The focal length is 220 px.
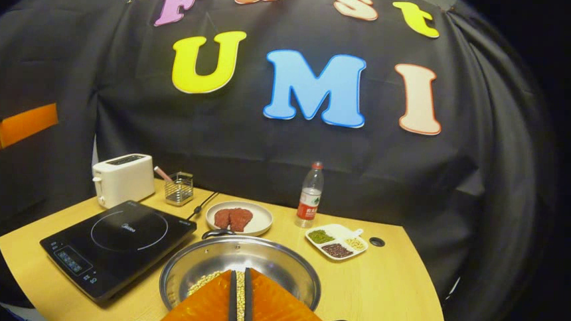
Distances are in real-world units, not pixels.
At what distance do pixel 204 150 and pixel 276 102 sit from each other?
0.348 m

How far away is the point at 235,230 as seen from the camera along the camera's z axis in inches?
21.46

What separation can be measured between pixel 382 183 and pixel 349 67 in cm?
46.8

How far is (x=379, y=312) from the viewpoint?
29.6cm

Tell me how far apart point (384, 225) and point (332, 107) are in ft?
1.662

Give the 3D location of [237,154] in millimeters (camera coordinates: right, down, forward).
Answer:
(-179, -25, 788)

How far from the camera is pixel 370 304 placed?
32.5 cm

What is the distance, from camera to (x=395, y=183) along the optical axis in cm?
70.4

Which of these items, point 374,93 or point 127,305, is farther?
point 374,93

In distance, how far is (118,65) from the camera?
0.726 metres

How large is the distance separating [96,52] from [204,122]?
2.809 feet

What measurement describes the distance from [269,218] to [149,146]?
64.6cm

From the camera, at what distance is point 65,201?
72.4 centimetres

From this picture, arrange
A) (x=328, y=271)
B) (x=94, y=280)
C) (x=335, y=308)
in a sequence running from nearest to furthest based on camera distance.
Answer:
(x=94, y=280) < (x=335, y=308) < (x=328, y=271)

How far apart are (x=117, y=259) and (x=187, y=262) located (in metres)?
0.144

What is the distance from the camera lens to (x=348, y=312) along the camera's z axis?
30.4 cm

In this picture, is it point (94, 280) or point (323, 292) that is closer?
point (94, 280)

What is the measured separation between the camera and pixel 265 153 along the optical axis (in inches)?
30.45

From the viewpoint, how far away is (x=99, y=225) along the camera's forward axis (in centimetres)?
34.6

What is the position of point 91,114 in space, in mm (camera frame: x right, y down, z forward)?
(-959, -320, 738)

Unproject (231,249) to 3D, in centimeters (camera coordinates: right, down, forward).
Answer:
(-10.7, 21.0, 40.1)

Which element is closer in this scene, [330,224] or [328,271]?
[328,271]

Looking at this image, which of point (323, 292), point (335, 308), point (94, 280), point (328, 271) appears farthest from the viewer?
point (328, 271)
